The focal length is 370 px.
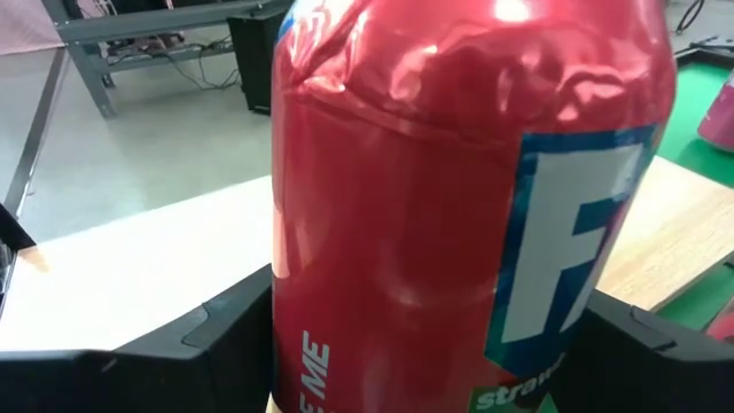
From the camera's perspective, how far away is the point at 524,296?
5.3cm

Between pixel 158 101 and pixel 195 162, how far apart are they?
2.928 ft

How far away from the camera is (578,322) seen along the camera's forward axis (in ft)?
0.226

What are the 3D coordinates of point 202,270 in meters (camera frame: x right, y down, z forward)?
(-0.086, 0.031, 0.190)

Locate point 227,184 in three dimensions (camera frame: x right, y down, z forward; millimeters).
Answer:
(-648, -118, 1688)

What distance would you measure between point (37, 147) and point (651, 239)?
8.724ft

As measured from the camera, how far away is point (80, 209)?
1.567m

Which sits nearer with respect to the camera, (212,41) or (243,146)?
(243,146)

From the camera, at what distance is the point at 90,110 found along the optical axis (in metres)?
2.323

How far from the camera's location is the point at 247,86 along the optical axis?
219.3cm

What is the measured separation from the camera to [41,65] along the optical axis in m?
2.946

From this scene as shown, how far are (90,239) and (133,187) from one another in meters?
1.734

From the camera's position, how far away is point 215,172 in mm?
1766

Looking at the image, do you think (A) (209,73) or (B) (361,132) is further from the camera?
(A) (209,73)

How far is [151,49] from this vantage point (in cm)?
250.7

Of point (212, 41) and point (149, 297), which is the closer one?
point (149, 297)

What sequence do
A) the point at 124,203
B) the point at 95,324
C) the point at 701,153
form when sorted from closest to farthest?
the point at 95,324
the point at 701,153
the point at 124,203

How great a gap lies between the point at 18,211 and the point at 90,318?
1.945 metres

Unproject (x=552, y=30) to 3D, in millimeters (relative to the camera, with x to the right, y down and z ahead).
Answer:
(22, -22, 45)

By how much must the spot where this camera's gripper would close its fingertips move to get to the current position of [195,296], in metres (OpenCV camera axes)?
(-0.094, 0.022, 0.068)

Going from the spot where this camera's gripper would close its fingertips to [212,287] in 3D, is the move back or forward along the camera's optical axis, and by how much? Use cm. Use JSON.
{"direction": "forward", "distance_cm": 7.2}

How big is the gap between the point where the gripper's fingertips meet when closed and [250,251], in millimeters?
117

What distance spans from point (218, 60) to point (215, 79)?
350mm

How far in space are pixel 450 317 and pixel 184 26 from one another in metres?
2.724

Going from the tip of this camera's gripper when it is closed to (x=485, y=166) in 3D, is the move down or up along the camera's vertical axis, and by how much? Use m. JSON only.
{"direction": "up", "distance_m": 0.024}

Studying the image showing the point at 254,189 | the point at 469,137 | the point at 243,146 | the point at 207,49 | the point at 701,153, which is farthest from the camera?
the point at 207,49

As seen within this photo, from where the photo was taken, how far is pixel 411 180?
0.154ft
